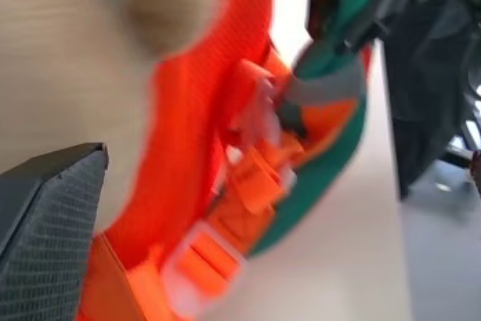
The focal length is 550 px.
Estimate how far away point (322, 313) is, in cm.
30.8
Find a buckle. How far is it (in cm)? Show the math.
Location: (205, 266)
Edges: (173, 252), (222, 295)
Apparent size = √((222 - 173)² + (295 - 252)²) = 65 px
Physical size ≈ 3.1 cm
Depth = focal length × physical size / apparent size = 550 × 3.1 / 65 = 26.2 cm
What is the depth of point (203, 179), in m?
0.26
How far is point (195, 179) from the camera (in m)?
0.25
